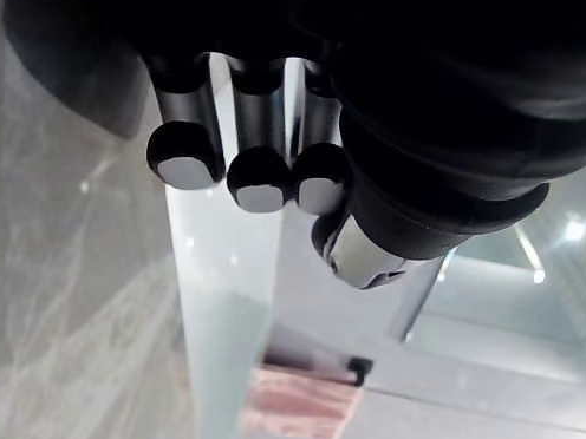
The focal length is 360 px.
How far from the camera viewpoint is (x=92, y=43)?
0.245ft

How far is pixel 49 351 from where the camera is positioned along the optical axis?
0.257 feet

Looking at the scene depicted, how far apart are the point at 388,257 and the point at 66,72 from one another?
0.276ft

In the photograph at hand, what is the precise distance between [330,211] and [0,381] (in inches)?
3.48

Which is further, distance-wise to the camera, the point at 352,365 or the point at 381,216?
the point at 352,365

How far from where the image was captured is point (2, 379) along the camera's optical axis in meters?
0.068

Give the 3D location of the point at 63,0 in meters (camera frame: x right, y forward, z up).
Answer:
(-0.041, 0.066, 0.039)

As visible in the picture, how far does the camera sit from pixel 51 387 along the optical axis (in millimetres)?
83

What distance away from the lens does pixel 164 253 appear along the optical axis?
0.131m

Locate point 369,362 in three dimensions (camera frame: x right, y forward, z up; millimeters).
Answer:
(192, 867, -361)

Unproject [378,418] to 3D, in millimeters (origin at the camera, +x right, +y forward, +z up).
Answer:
(251, 1002, -583)

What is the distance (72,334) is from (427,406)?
107.6 cm

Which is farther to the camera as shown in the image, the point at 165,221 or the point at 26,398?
the point at 165,221

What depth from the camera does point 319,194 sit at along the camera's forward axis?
10.2 centimetres

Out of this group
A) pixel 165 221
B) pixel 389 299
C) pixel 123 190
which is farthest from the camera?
pixel 389 299

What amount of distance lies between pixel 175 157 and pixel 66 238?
0.030 meters

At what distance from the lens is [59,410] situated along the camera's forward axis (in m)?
0.087

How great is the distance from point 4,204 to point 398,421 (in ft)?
3.846

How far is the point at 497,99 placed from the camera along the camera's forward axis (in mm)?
52

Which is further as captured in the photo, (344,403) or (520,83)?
(344,403)

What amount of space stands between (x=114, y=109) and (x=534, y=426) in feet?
4.177

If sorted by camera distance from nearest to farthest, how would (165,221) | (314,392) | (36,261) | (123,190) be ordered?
(36,261)
(123,190)
(165,221)
(314,392)

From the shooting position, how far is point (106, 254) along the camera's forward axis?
0.095 metres
